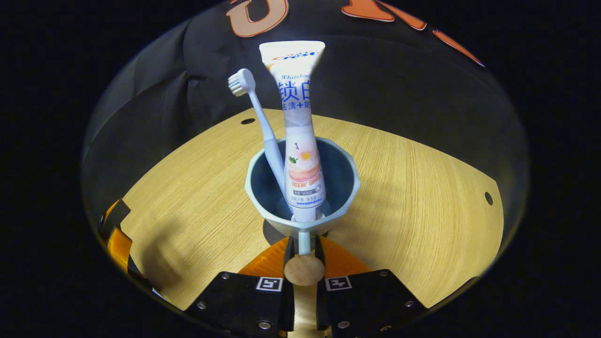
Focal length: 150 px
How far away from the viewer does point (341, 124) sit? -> 43.8 centimeters
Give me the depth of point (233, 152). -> 36.0 centimeters
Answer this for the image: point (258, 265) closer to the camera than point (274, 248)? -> yes
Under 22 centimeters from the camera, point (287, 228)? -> yes
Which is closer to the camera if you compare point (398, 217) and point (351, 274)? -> point (351, 274)
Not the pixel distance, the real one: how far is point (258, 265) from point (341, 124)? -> 45.9 centimeters
